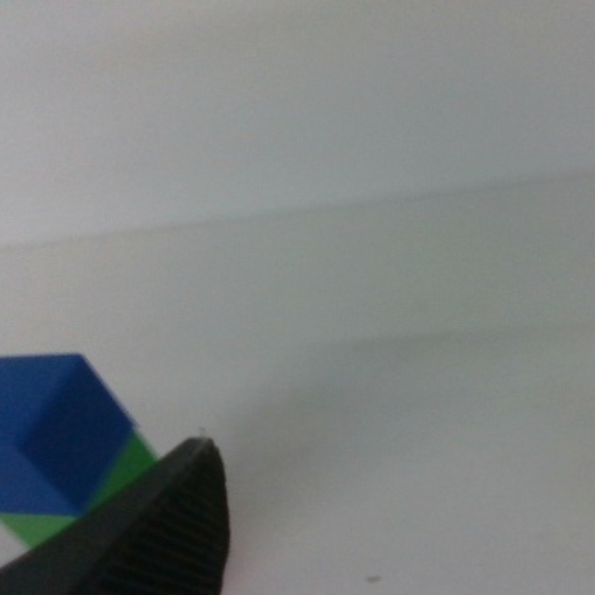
**Please say whether the blue cube at (x=28, y=438) lies to the right of the robot's hand. Return a boolean.**
false

**How far must you still advance to be level with the blue cube at (x=28, y=438)?**
152 mm

